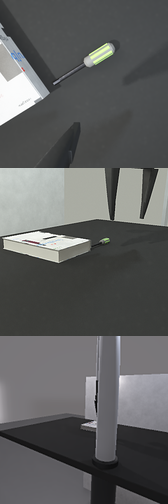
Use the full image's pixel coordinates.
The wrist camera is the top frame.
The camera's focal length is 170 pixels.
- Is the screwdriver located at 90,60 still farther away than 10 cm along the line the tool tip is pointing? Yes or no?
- No.
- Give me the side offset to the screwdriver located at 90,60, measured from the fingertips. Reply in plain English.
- Something like 3.6 cm left.
